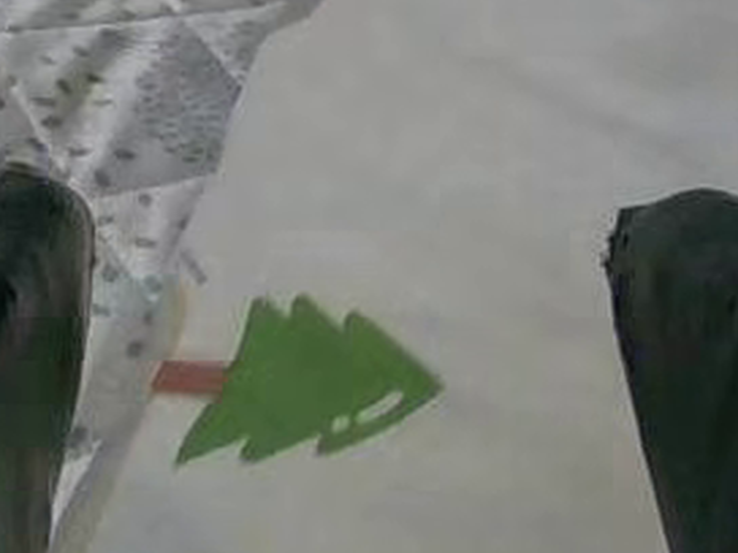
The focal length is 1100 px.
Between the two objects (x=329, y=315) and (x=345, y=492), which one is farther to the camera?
(x=329, y=315)

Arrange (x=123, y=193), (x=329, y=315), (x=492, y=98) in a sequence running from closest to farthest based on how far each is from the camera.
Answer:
(x=329, y=315) → (x=492, y=98) → (x=123, y=193)

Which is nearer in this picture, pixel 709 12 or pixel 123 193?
pixel 709 12

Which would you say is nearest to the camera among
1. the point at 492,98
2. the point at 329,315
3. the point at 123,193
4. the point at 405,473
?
the point at 405,473

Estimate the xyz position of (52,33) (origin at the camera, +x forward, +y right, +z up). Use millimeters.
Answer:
(448, -133, 102)

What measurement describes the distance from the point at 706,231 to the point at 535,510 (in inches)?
3.61

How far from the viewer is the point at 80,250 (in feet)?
0.313

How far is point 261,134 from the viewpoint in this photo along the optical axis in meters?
0.285

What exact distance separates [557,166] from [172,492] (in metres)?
0.099

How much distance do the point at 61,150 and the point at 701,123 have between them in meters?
0.251

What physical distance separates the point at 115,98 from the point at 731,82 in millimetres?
264

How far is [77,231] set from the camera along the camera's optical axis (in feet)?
0.309

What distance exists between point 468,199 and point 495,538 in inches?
2.99

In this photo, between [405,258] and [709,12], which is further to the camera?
[709,12]

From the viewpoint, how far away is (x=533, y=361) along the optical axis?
19.3cm

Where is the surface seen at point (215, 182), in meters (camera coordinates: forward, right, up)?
(0.282, -0.040, 0.024)

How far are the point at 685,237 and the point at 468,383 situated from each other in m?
0.102

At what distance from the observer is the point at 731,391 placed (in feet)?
0.266

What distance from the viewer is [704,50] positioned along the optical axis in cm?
24.3

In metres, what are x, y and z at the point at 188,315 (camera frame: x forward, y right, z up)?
(0.234, -0.039, -0.008)

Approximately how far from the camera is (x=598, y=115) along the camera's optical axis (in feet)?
0.767

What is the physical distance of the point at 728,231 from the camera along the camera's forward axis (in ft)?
0.295

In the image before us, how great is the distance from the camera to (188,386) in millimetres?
214
